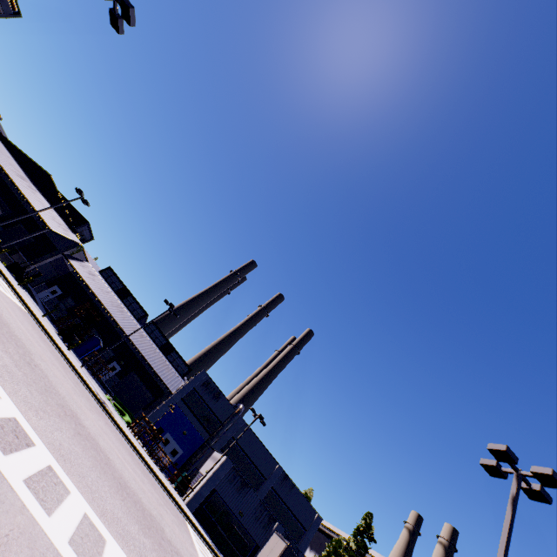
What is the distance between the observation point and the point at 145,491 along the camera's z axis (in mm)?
14859

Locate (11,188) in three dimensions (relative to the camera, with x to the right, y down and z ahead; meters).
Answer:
(-36.64, -12.37, 38.25)

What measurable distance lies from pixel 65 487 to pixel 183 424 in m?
31.5

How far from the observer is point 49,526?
489 cm

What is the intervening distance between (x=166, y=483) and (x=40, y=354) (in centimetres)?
1600

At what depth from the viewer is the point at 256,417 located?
30.6 m

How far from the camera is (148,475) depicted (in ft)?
64.3

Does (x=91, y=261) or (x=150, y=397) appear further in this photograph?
(x=91, y=261)

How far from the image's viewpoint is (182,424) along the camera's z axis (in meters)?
34.4

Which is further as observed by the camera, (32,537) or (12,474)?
(12,474)

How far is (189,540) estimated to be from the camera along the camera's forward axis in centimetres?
1647

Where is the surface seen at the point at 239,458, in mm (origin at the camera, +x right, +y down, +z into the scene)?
(-4941, 22929, 35531)

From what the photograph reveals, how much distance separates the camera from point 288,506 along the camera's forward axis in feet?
116

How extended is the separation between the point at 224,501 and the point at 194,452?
804cm

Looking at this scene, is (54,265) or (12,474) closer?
(12,474)

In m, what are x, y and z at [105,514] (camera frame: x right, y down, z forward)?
(-4.71, 6.44, 7.59)

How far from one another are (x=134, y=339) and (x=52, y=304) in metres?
13.8

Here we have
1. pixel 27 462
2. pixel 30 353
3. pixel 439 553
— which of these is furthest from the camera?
pixel 439 553

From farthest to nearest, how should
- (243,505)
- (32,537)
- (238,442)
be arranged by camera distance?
(238,442), (243,505), (32,537)

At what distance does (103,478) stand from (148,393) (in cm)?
3497

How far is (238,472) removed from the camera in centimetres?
2786

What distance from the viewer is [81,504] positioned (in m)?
6.67

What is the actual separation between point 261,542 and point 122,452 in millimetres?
19284
